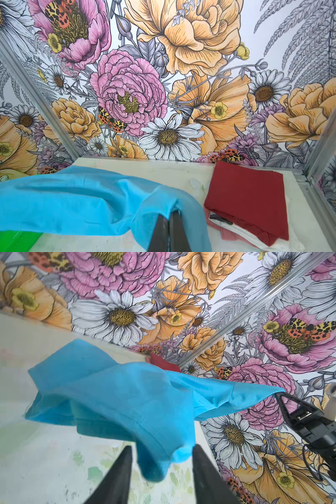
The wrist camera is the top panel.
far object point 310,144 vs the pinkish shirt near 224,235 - Point 310,144
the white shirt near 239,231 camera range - 40 cm
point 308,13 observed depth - 35 cm
